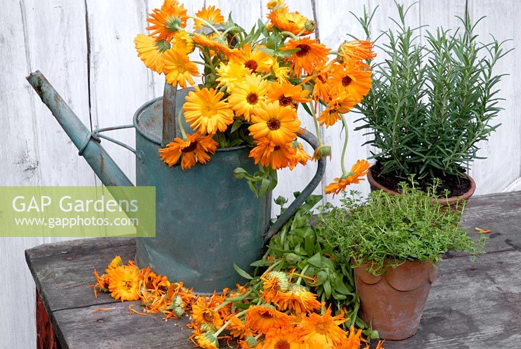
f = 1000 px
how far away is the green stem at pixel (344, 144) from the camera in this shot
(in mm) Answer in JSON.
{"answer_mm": 1243}
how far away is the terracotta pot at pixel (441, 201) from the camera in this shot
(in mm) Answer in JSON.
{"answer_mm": 1352}
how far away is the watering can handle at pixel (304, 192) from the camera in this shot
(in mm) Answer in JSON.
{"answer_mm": 1348}
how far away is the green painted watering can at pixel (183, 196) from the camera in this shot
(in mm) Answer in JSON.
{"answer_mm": 1314}
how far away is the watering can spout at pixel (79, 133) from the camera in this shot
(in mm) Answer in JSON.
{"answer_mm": 1389}
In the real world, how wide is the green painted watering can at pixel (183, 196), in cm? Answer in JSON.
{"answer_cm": 39.3}
